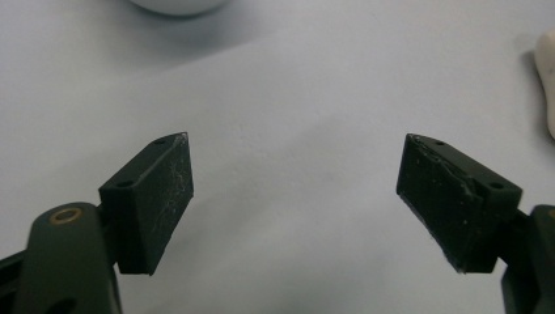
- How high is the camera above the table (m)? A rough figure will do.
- It's 0.14 m up.
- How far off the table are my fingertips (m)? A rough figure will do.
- The tips are 0.04 m up.
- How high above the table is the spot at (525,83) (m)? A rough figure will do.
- It's 0.00 m up.
